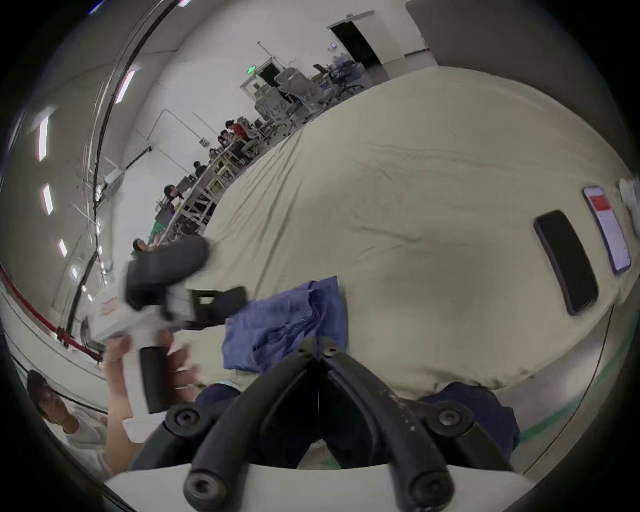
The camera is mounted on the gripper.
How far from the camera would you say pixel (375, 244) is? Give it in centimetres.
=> 32.9 cm.
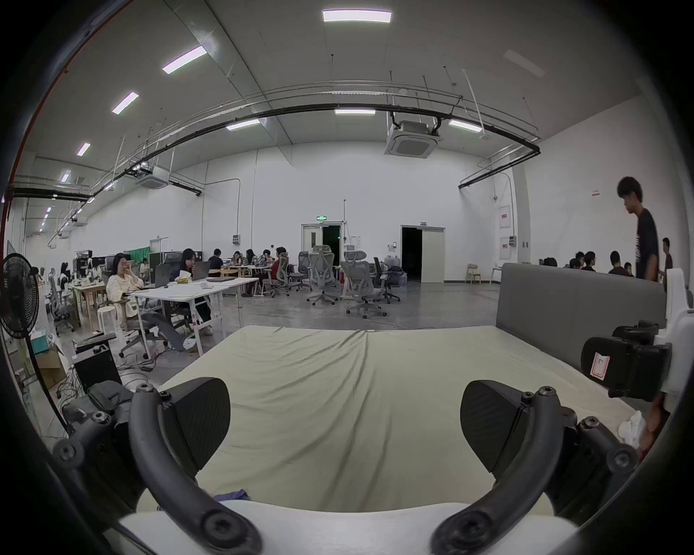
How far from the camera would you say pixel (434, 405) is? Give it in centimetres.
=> 61.7 cm.
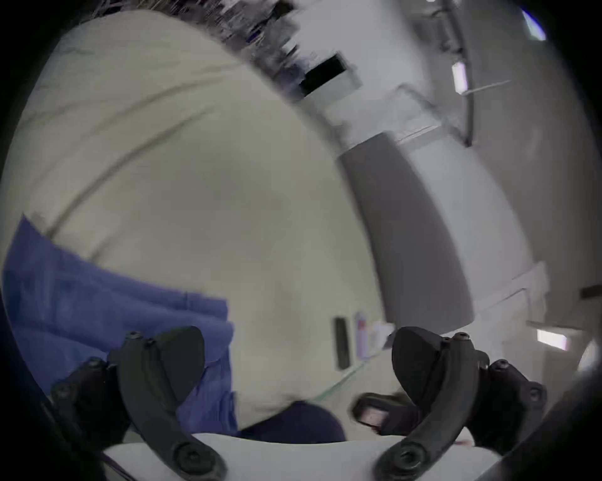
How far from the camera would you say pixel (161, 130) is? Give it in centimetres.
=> 25.2 cm.
